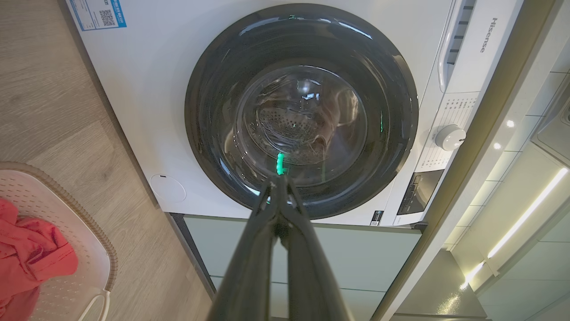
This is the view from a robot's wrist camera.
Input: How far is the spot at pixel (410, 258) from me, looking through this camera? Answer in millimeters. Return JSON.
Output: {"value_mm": 735}
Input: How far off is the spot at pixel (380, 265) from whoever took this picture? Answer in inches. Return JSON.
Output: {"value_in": 30.9}
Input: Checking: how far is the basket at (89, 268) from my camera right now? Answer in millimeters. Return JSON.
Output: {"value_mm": 378}
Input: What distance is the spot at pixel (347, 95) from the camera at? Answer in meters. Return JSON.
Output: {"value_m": 0.445}
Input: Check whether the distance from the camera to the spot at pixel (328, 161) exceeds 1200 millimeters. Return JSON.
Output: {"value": false}
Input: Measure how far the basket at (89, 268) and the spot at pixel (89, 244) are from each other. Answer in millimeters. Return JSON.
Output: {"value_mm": 51}
